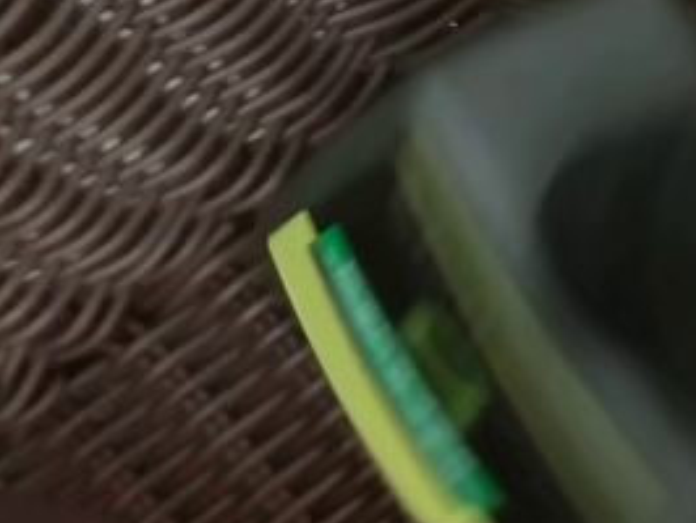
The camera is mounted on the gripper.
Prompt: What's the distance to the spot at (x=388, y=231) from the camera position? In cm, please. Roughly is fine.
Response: 21 centimetres

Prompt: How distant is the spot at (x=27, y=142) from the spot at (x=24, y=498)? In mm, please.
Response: 80 millimetres

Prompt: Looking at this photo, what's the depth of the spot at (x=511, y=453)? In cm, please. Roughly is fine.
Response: 22 centimetres

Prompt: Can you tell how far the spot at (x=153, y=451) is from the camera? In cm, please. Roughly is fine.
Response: 29 centimetres

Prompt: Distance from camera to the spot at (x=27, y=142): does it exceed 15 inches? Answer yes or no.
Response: no

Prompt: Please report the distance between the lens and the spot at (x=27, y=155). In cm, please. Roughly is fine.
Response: 25 centimetres

